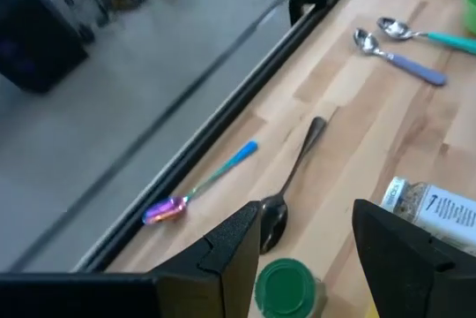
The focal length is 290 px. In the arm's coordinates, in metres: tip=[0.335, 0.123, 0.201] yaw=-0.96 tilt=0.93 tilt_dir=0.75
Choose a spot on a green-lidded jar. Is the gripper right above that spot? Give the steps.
Green-lidded jar: at (286, 284)
Going straight down, the gripper lands at: (331, 293)
Gap right in the picture: about -0.028 m
Gap up in the picture: about -0.007 m (measured in the arm's xy plane; from this camera angle, the point appears above the landing spot)
Picture right, in the arm's axes = (cos(yaw), sin(yaw)) = (cos(-0.96), sin(-0.96)) = (0.574, -0.819)
Picture up, in the arm's axes = (-sin(yaw), cos(yaw)) = (0.819, 0.574)
Move = gap right * picture right + gap up * picture up = -0.028 * (0.574, -0.819) + (-0.007) * (0.819, 0.574) = (-0.022, 0.019) m
New position = tip + move = (0.335, 0.123) + (-0.022, 0.019) = (0.313, 0.142) m
Length of the move = sqrt((-0.022)^2 + 0.019^2) = 0.029 m
Lined up (within 0.02 m)? 0.029 >= 0.02, so no
